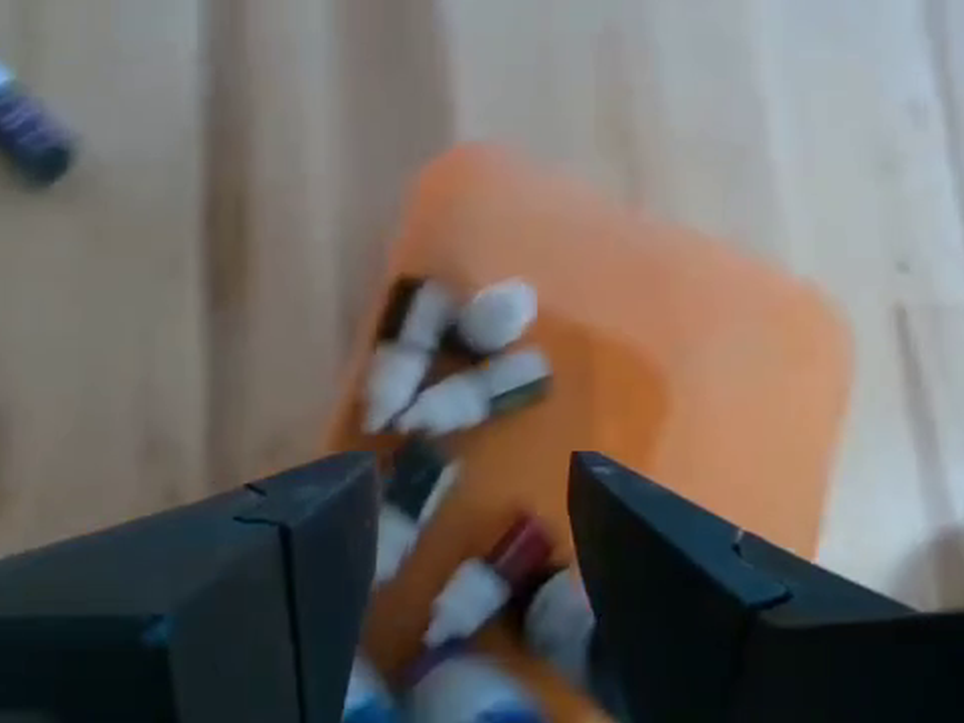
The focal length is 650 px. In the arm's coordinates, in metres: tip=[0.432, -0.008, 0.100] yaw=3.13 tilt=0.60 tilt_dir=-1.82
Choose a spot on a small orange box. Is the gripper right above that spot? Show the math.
Small orange box: pixel (673, 383)
Going straight down, the gripper lands at: (415, 490)
Gap right in the image ≈ 0.097 m
Gap up in the image ≈ 0.039 m
Image right, in the arm's axes = (cos(yaw), sin(yaw)) = (cos(3.13), sin(3.13)) = (-1.000, 0.012)
Image up, in the arm's axes = (-sin(yaw), cos(yaw)) = (-0.012, -1.000)
Move = gap right · image right + gap up · image up = 0.097 · (-1.000, 0.012) + 0.039 · (-0.012, -1.000) = (-0.097, -0.038) m
Goal = tip + move = (0.432, -0.008) + (-0.097, -0.038) = (0.335, -0.046) m
Length of the move = √((-0.097)² + (-0.038)²) = 0.104 m
Lined up (within 0.02 m)? 0.104 ≥ 0.02, so no
